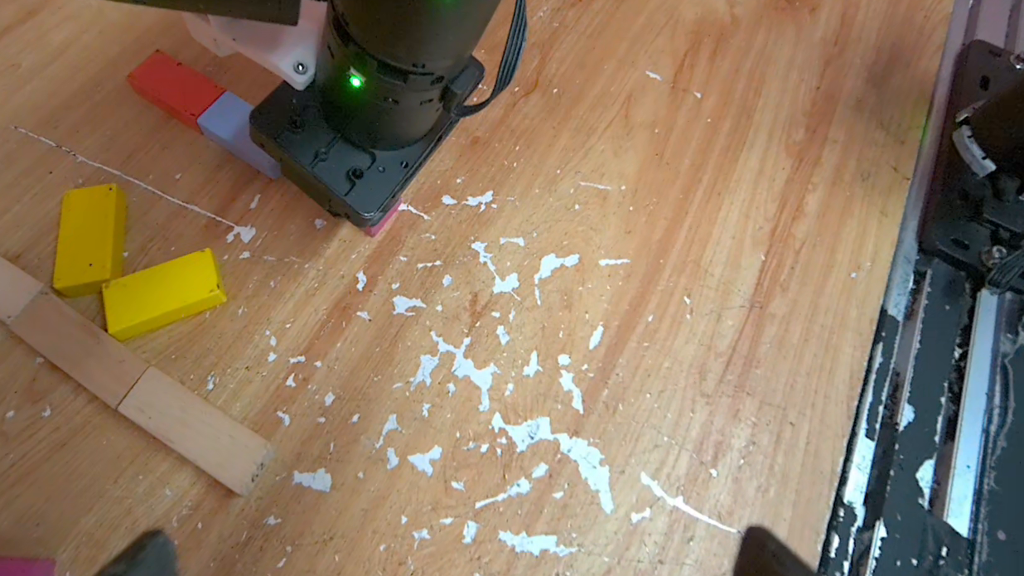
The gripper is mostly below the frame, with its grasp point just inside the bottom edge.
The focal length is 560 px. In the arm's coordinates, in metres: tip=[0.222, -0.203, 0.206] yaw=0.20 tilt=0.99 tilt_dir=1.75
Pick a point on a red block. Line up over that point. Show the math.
Red block: at (166, 83)
Spot straight below the gripper: (443, 570)
Gap right in the picture ≈ -0.185 m
Gap up in the picture ≈ 0.263 m
Picture right, in the arm's axes = (cos(yaw), sin(yaw)) = (cos(0.20), sin(0.20)) = (0.980, 0.199)
Picture up, in the arm's axes = (-sin(yaw), cos(yaw)) = (-0.199, 0.980)
Move = gap right · picture right + gap up · picture up = -0.185 · (0.980, 0.199) + 0.263 · (-0.199, 0.980) = (-0.234, 0.221) m
Goal = tip + move = (0.222, -0.203) + (-0.234, 0.221) = (-0.012, 0.018) m
Distance to move = √((-0.234)² + 0.221²) = 0.322 m
Lined up before moving (within 0.02 m)? 0.322 ≥ 0.02, so no
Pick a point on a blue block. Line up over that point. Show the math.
Blue block: at (222, 124)
Spot straight below the gripper: (443, 570)
Gap right in the picture ≈ -0.143 m
Gap up in the picture ≈ 0.232 m
Picture right, in the arm's axes = (cos(yaw), sin(yaw)) = (cos(0.20), sin(0.20)) = (0.980, 0.199)
Picture up, in the arm's axes = (-sin(yaw), cos(yaw)) = (-0.199, 0.980)
Move = gap right · picture right + gap up · picture up = -0.143 · (0.980, 0.199) + 0.232 · (-0.199, 0.980) = (-0.186, 0.199) m
Goal = tip + move = (0.222, -0.203) + (-0.186, 0.199) = (0.036, -0.004) m
Distance to move = √((-0.186)² + 0.199²) = 0.272 m
Lined up before moving (within 0.02 m)? 0.272 ≥ 0.02, so no
